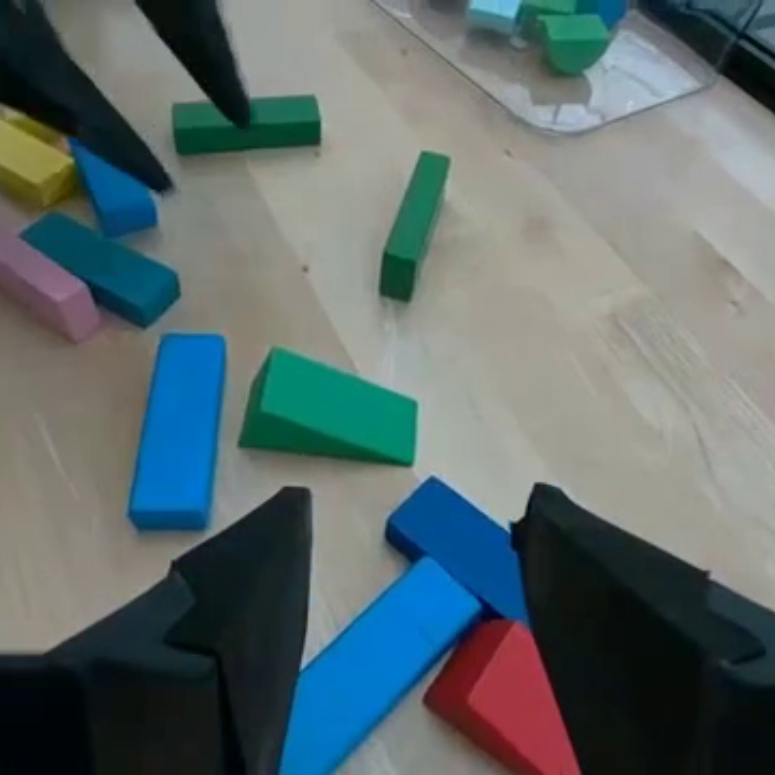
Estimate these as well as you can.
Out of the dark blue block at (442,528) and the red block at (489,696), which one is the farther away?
the dark blue block
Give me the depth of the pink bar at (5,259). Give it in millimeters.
around 274 millimeters
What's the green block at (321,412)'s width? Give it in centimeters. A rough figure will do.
around 3 centimeters
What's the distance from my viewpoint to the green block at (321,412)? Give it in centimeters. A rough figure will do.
around 25 centimeters
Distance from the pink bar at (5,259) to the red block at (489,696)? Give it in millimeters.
around 236 millimeters
